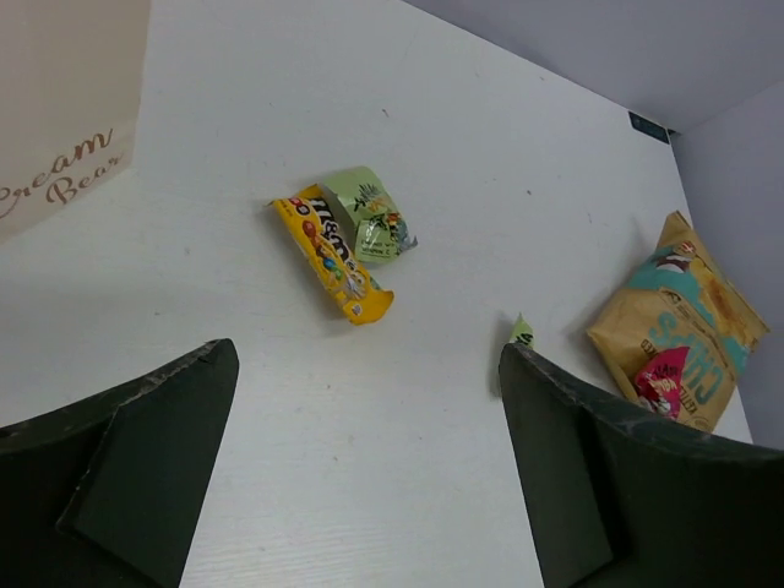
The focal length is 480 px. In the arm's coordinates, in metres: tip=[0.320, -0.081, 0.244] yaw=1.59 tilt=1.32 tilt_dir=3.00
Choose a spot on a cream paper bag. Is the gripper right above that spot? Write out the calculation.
Cream paper bag: at (61, 123)
Spot straight below the gripper: (203, 428)
Offset right in the picture ≈ -0.112 m
Offset up in the picture ≈ 0.140 m
Picture right, in the arm's axes = (cos(yaw), sin(yaw)) = (cos(1.59), sin(1.59)) = (-0.019, 1.000)
Picture up, in the arm's axes = (-sin(yaw), cos(yaw)) = (-1.000, -0.019)
Move = offset right * picture right + offset up * picture up = -0.112 * (-0.019, 1.000) + 0.140 * (-1.000, -0.019) = (-0.138, -0.115) m
Target = tip + move = (0.320, -0.081) + (-0.138, -0.115) = (0.182, -0.196) m
Distance to move = sqrt((-0.138)^2 + (-0.115)^2) = 0.180 m
Lined up (within 0.02 m)? 0.180 >= 0.02, so no
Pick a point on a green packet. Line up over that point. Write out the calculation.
Green packet: at (374, 218)
Spot straight below the gripper: (203, 428)
Offset right in the picture ≈ 0.110 m
Offset up in the picture ≈ 0.180 m
Picture right, in the arm's axes = (cos(yaw), sin(yaw)) = (cos(1.59), sin(1.59)) = (-0.019, 1.000)
Picture up, in the arm's axes = (-sin(yaw), cos(yaw)) = (-1.000, -0.019)
Move = offset right * picture right + offset up * picture up = 0.110 * (-0.019, 1.000) + 0.180 * (-1.000, -0.019) = (-0.182, 0.107) m
Target = tip + move = (0.320, -0.081) + (-0.182, 0.107) = (0.138, 0.026) m
Distance to move = sqrt((-0.182)^2 + 0.107^2) = 0.211 m
Already lined up (within 0.02 m)? 0.211 >= 0.02, so no
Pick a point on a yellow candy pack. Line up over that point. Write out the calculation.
Yellow candy pack: at (333, 255)
Spot straight below the gripper: (203, 428)
Offset right in the picture ≈ 0.076 m
Offset up in the picture ≈ 0.137 m
Picture right, in the arm's axes = (cos(yaw), sin(yaw)) = (cos(1.59), sin(1.59)) = (-0.019, 1.000)
Picture up, in the arm's axes = (-sin(yaw), cos(yaw)) = (-1.000, -0.019)
Move = offset right * picture right + offset up * picture up = 0.076 * (-0.019, 1.000) + 0.137 * (-1.000, -0.019) = (-0.138, 0.073) m
Target = tip + move = (0.320, -0.081) + (-0.138, 0.073) = (0.182, -0.008) m
Distance to move = sqrt((-0.138)^2 + 0.073^2) = 0.156 m
Already lined up (within 0.02 m)? 0.156 >= 0.02, so no
